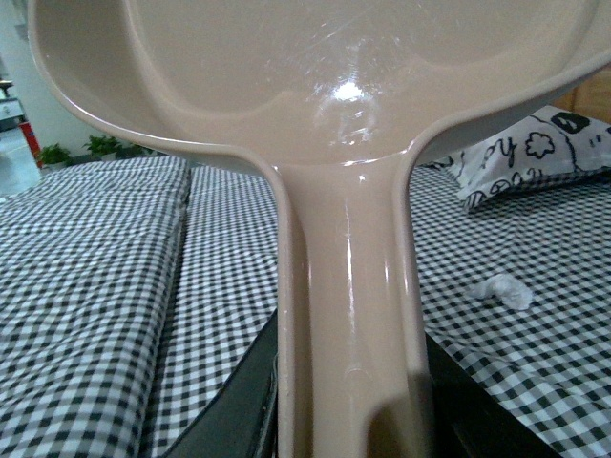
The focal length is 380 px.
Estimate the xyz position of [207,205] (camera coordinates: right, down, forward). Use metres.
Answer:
(-0.275, -0.081, 1.078)

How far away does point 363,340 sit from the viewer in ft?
0.256

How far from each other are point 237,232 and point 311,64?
29.71 inches

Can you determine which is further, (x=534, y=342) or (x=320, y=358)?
(x=534, y=342)

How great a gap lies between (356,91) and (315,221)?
0.282ft

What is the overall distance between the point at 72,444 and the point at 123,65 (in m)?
0.345

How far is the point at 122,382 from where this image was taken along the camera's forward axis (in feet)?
1.371

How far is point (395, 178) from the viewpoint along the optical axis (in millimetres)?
81

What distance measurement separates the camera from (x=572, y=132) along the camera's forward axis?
80.3 cm

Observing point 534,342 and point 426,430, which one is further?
point 534,342

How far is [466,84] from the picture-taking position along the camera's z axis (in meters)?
0.147

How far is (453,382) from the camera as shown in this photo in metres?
0.072

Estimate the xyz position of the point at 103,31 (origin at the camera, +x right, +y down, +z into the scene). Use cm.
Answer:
(-9.0, -9.1, 16.9)

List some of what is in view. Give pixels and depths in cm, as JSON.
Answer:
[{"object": "pink dustpan", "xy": [344, 86], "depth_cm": 15.6}]

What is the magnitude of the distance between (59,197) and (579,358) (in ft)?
3.826

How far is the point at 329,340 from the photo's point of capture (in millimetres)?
79

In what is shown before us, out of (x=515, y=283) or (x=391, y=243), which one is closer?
(x=391, y=243)

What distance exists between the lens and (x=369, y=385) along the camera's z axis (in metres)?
0.074
